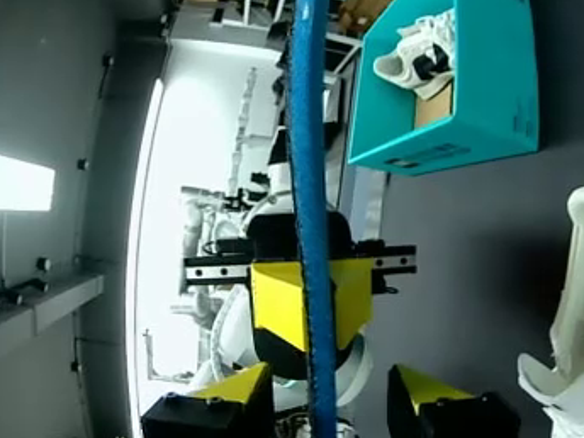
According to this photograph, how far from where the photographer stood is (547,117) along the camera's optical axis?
349 millimetres

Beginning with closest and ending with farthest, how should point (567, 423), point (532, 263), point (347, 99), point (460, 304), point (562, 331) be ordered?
point (567, 423), point (562, 331), point (532, 263), point (460, 304), point (347, 99)

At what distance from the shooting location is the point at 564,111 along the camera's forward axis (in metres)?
0.319

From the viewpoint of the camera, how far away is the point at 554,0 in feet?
1.035

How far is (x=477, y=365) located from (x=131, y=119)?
501.4 cm

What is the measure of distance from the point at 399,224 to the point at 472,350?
354mm

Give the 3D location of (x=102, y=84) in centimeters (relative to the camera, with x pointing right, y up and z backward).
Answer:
(-271.7, 191.0, -429.8)

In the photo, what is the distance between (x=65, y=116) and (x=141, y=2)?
5.974 ft

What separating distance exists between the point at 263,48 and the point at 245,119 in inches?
51.89

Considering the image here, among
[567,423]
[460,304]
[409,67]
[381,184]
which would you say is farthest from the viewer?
[381,184]

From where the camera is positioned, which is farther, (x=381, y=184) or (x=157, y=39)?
(x=157, y=39)

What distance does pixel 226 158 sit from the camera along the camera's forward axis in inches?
182.60

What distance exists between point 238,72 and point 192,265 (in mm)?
4944

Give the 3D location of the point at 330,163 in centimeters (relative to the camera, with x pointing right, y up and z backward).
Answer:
(15.3, 22.4, -143.2)

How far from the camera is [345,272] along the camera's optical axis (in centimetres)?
13.1

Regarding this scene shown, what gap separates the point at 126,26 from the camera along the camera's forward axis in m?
4.358

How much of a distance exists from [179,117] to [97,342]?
3374 millimetres

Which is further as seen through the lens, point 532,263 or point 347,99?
point 347,99

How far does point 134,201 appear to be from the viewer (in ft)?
14.702

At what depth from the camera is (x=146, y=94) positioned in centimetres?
448.7

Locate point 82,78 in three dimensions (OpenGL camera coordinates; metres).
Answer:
(-2.707, 1.783, -3.732)

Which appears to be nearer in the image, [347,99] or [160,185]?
[347,99]

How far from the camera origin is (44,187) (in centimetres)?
203.2
